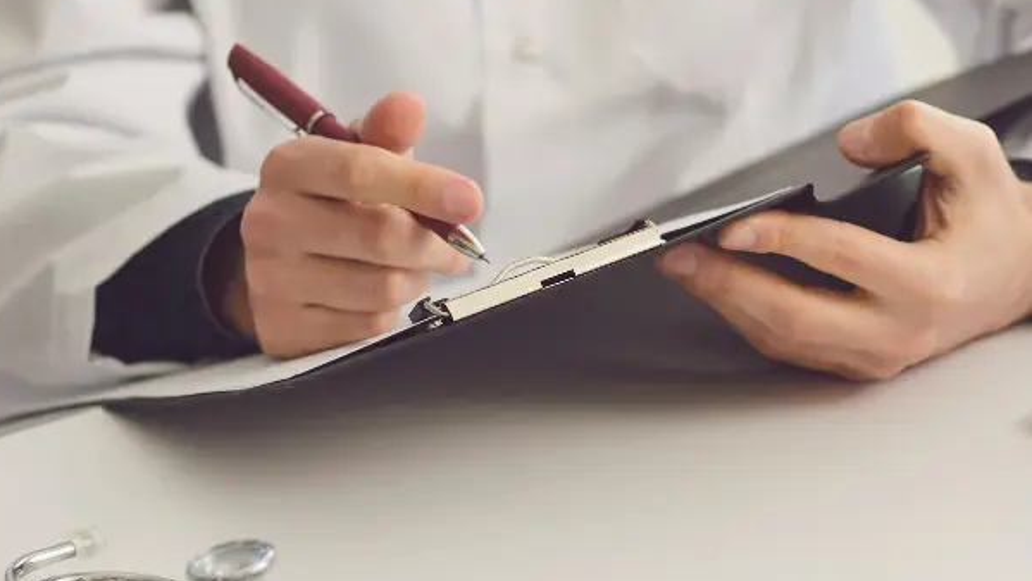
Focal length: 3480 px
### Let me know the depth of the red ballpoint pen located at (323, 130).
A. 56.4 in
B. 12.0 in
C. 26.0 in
A

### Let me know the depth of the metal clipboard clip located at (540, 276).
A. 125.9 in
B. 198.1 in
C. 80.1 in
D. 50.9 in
D

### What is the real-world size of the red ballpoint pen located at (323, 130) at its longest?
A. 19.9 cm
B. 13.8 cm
B

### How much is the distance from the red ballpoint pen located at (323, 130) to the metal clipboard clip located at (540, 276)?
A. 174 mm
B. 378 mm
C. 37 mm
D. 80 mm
A

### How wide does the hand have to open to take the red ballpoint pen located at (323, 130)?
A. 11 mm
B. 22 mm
A

